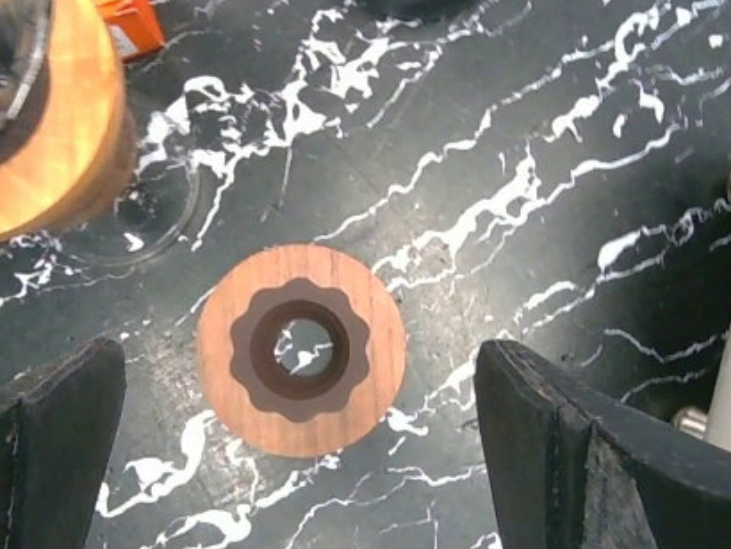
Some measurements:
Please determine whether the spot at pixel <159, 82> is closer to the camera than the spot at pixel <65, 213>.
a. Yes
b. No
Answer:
b
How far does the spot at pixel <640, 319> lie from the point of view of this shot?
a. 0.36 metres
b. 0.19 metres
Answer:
a
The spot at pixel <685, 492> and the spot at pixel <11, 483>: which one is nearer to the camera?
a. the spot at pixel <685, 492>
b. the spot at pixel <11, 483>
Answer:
a
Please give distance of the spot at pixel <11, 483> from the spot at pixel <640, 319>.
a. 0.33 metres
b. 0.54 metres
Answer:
a
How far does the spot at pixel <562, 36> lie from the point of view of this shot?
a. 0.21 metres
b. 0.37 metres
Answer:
b
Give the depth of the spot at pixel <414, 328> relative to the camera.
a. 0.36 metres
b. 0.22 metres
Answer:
a
